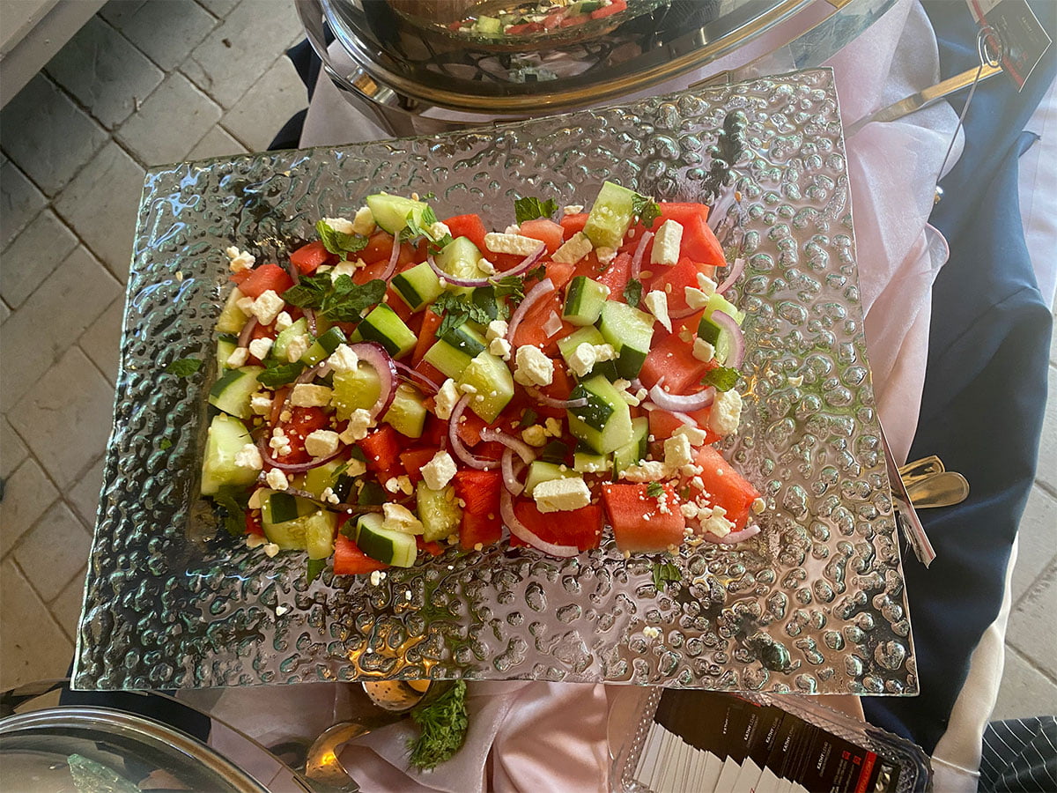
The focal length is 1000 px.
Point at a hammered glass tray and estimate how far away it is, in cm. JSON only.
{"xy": [506, 590], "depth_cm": 53.7}
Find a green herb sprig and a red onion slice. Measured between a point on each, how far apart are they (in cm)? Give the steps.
Green herb sprig: pixel (336, 296), depth ≈ 57.6 cm
Red onion slice: pixel (491, 277), depth ≈ 56.3 cm
Gap across the image ≈ 9.0 cm
Depth gap = 57.6 - 56.3 = 1.3 cm
Total distance = sqrt(gap across the image^2 + depth gap^2) = sqrt(9.0^2 + 1.3^2) = 9.1 cm
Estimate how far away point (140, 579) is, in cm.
56.7
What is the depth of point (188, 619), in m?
0.554
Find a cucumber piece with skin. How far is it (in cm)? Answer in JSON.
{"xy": [627, 335], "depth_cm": 54.0}
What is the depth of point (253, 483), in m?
0.577
